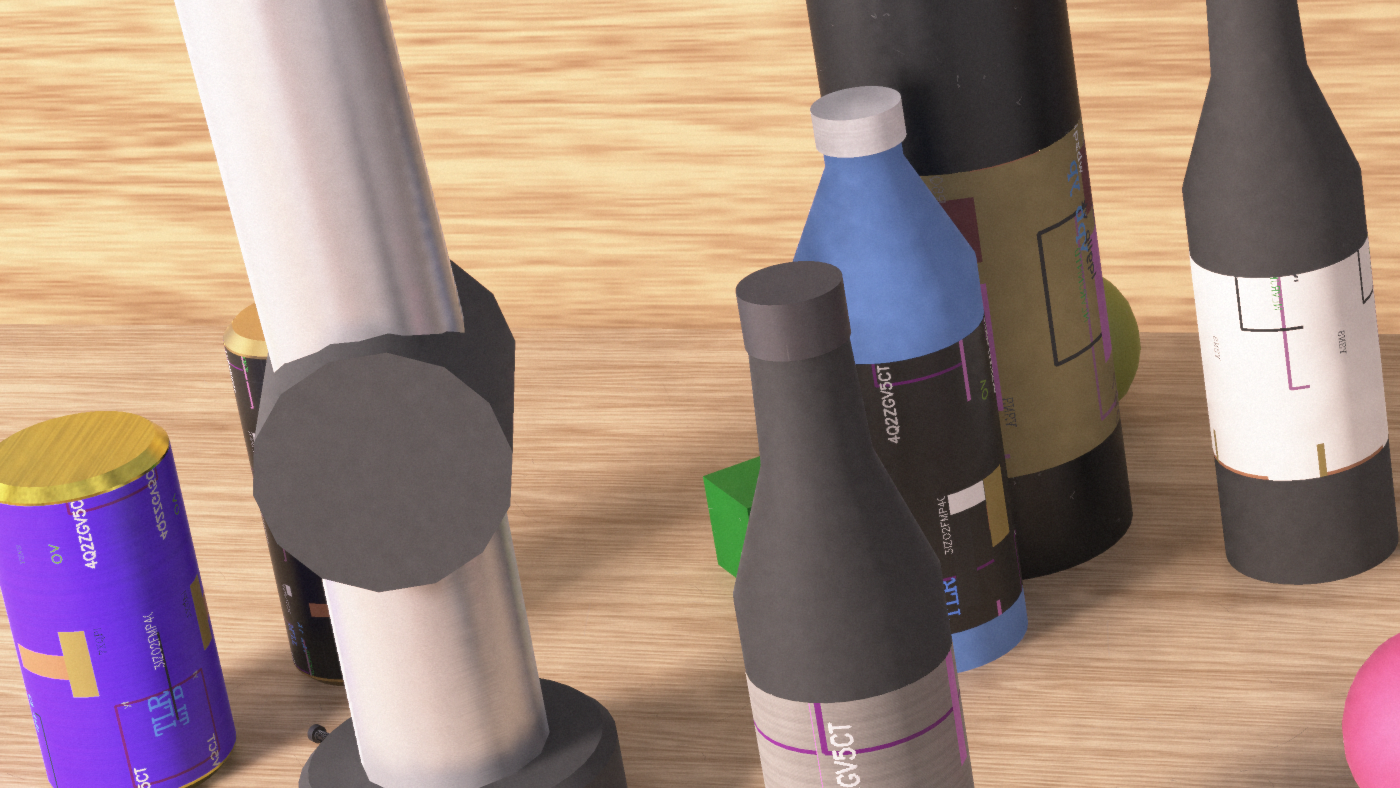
Which is the more distant of the bottle at (836,567) and the can at (109,606)? Reply in plain English.
It's the can.
From where this photo was taken, how far away is the spot at pixel (476,105)? [meters] Reply in plain English.
The depth is 2.02 metres.
How far would I have to move to get from the bottle at (836,567) to the spot at pixel (529,598) in a straight line? [meters] Reply in plain English.
Close to 0.38 metres.
i need the depth for the spot at pixel (1032,13)
[meters] Reply in plain English.
Close to 1.47 metres.
Checking: how far is the spot at pixel (453,716) from my camera right now? [meters] Reply in plain English.
Around 1.38 metres.
The can at (109,606) to the spot at pixel (453,716), how far? [meters] Reply in plain English.
That's roughly 0.14 metres.
